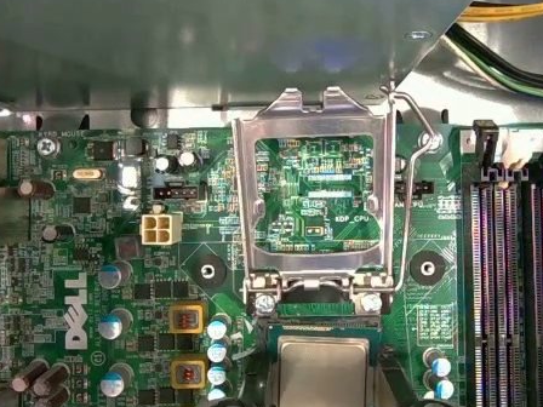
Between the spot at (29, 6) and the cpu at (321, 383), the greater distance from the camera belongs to the cpu at (321, 383).
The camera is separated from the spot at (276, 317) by 6.4 inches.
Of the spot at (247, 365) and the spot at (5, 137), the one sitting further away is the spot at (5, 137).
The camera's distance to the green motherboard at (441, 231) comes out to 6.4 inches.
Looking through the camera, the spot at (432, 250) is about 6.4 inches away.
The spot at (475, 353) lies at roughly 6.3 inches from the camera.
